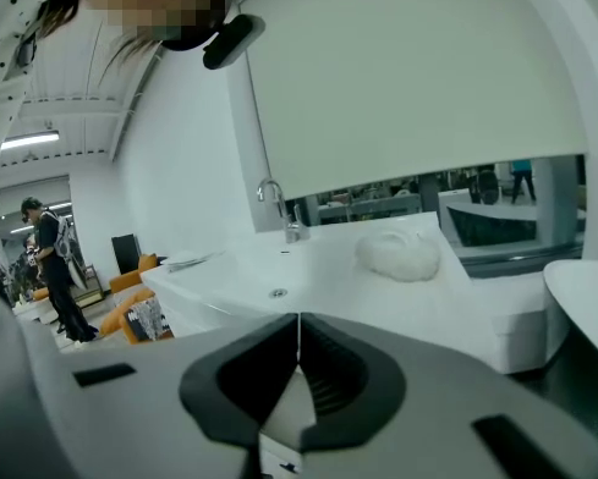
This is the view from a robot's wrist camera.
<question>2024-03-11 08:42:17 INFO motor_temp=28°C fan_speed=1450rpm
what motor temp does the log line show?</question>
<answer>28°C</answer>
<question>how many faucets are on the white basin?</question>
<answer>there is one faucet on the basin.</answer>
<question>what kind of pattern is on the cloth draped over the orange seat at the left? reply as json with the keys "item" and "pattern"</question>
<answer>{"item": "cloth on the orange seat", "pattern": "black and white, mottled"}</answer>
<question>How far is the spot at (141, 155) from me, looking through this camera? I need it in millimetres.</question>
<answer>1634</answer>
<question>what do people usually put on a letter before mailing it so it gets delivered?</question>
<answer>a postage stamp</answer>
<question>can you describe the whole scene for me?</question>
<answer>a gripper with dark jaws points toward a white basin with a chrome faucet, with a clear crumpled plastic-looking bundle resting on its right side. behind it there's a pale blind pulled partway down over a window. off to the left, a person in dark clothes stands near some orange seating in a bright white room.</answer>
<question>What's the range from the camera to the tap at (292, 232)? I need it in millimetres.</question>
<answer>710</answer>
